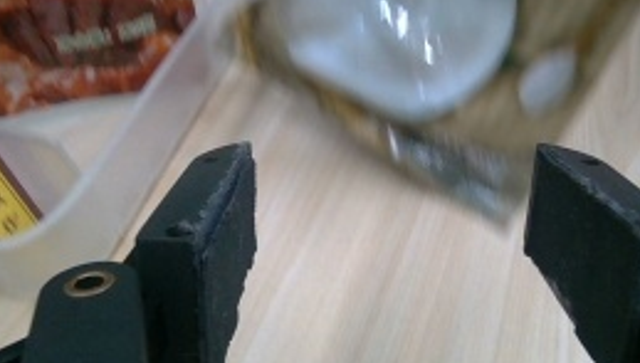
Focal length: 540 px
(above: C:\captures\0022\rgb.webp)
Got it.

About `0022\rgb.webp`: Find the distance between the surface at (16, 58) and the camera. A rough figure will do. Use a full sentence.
The range from the camera to the surface at (16, 58) is 23 cm.
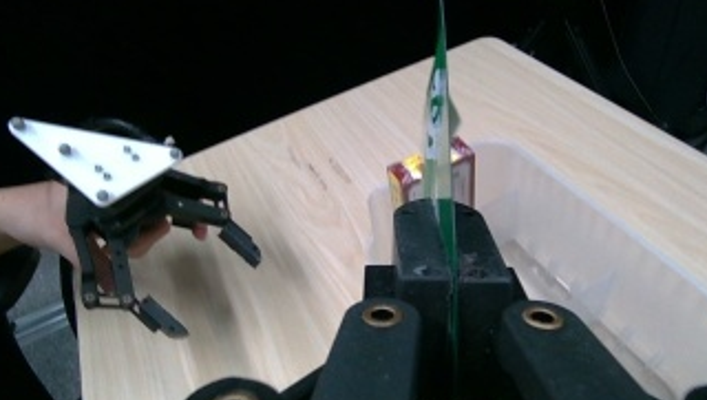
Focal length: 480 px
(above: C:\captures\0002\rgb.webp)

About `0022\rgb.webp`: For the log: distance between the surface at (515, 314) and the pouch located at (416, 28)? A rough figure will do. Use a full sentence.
Measured in 3D, the distance from the surface at (515, 314) to the pouch located at (416, 28) is 11 cm.
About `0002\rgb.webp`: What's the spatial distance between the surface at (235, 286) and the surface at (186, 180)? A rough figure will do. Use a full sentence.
The direct distance between the surface at (235, 286) and the surface at (186, 180) works out to 12 cm.
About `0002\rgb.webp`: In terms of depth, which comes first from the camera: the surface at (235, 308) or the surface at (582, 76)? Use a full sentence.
For the surface at (235, 308) versus the surface at (582, 76), closer to the camera is the surface at (235, 308).
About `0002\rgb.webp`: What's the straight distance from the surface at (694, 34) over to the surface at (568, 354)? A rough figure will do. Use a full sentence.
The vector from the surface at (694, 34) to the surface at (568, 354) has a length of 152 cm.
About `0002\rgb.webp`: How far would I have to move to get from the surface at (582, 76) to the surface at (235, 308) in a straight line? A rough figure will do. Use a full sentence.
The estimated distance from the surface at (235, 308) to the surface at (582, 76) is 142 cm.
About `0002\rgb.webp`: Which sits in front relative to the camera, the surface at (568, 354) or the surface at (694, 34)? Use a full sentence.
Between the surface at (568, 354) and the surface at (694, 34), the one that comes first in depth is the surface at (568, 354).
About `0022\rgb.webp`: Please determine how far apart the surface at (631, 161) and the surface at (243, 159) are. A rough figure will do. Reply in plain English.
Straight-line distance, the surface at (631, 161) to the surface at (243, 159): 21 cm.
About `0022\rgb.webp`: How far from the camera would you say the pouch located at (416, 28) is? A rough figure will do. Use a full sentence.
Measured from the camera, the pouch located at (416, 28) is 20 cm away.
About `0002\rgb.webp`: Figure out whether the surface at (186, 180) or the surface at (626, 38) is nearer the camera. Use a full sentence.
Between the surface at (626, 38) and the surface at (186, 180), the one more in the foreground is the surface at (186, 180).
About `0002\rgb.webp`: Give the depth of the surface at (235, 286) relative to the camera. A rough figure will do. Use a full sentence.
The camera is separated from the surface at (235, 286) by 45 cm.
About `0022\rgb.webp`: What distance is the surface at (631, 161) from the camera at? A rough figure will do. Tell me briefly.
The surface at (631, 161) is at a depth of 24 cm.
